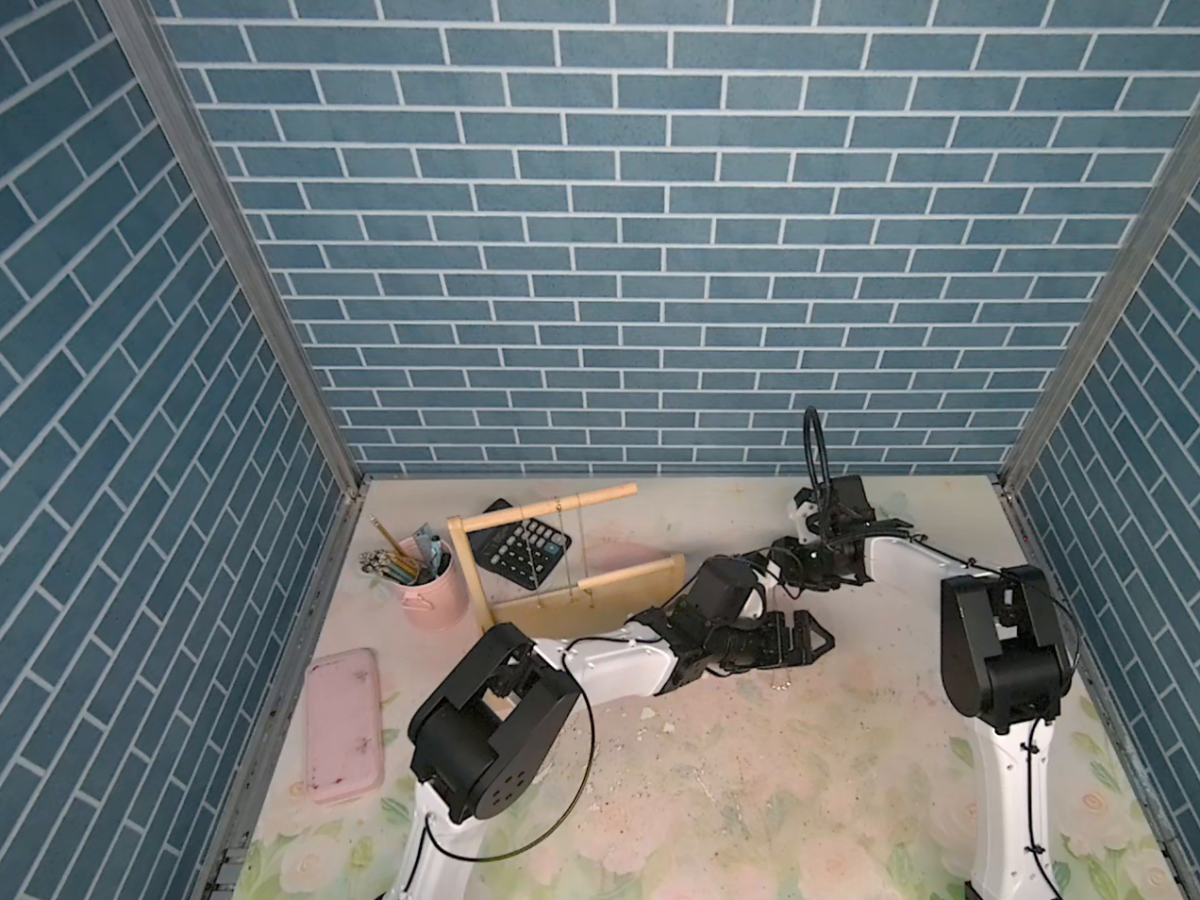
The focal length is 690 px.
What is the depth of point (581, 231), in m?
0.922
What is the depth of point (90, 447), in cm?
69.0
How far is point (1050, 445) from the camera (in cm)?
117.6
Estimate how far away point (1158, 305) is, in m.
0.927
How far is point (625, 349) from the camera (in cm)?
106.6
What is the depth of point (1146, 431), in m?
0.937
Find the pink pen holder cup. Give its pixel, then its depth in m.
(441, 603), 0.981 m
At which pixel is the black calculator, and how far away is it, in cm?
(525, 554), 109.6 cm
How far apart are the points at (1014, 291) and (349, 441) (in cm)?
108.8
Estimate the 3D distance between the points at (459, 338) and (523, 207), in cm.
23.5
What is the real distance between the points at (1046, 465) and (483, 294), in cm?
96.5
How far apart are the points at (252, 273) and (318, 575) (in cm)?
47.3
